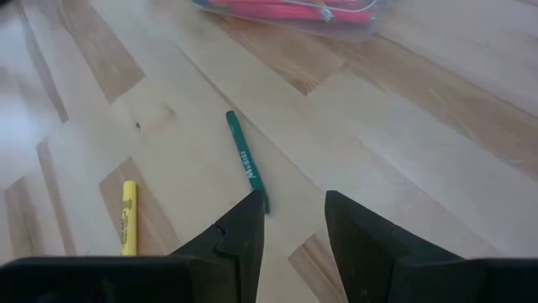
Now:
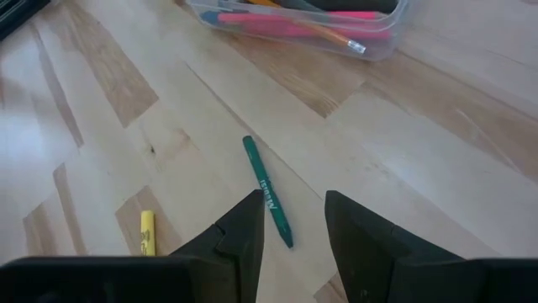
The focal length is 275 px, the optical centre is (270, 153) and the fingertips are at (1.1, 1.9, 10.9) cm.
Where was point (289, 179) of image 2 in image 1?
[268, 151]
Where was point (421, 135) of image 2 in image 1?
[396, 113]
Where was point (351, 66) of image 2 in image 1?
[333, 48]
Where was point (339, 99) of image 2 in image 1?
[320, 79]
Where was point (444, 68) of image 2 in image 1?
[418, 51]
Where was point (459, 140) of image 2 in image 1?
[429, 117]
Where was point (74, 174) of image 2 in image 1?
[58, 148]
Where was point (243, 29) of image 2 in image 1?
[231, 10]
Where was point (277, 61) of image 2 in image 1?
[263, 41]
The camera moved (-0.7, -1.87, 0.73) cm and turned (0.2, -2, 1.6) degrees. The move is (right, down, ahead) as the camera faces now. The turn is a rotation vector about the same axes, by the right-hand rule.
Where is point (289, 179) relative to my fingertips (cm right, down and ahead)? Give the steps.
Match in image 1: (268, 151)
Lens distortion: small
Without the rotation = (268, 151) rotated by (-0.2, 2, -1.6) degrees = (278, 152)
Parallax in y = 152 - 179 = -27 px
Pixels from centre = 152 - 153 = -1 px
Depth = (focal length * move down - pixels from centre * move ahead) / parallax = (275 * (-1.87) - (-1) * 0.73) / (-27) = (-514.25 - (-0.73)) / (-27) = -513.52 / (-27) = 19.0 cm
Right of the camera = (x - centre x) * depth / focal length = (289 - 270) * 19.0 / 275 = 1.3 cm
Down from the camera = (y - centre y) * depth / focal length = (179 - 153) * 19.0 / 275 = 1.8 cm
From the fingertips = (right, down, depth) - fingertips = (1.3, 1.8, 19.0) - (1.1, 1.9, 10.9) = (0.2, -0.1, 8.1) cm
Would the fingertips close on that exact spot? no
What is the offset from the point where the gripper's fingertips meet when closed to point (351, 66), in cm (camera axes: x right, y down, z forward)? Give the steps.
Match in image 1: (333, 48)
Lens distortion: small
Without the rotation = (333, 48) rotated by (-0.2, 2, -1.6) degrees = (340, 46)
Parallax in y = 46 - 66 = -20 px
Pixels from centre = 46 - 153 = -107 px
Depth = (focal length * move down - pixels from centre * move ahead) / parallax = (275 * (-1.87) - (-107) * 0.73) / (-20) = (-514.25 - (-78.11)) / (-20) = -436.14 / (-20) = 21.8 cm
Right of the camera = (x - centre x) * depth / focal length = (351 - 270) * 21.8 / 275 = 6.4 cm
Down from the camera = (y - centre y) * depth / focal length = (66 - 153) * 21.8 / 275 = -6.9 cm
From the fingertips = (right, down, depth) - fingertips = (6.4, -6.9, 21.8) - (1.1, 1.9, 10.9) = (5.3, -8.8, 10.9) cm
Would the fingertips close on that exact spot? no
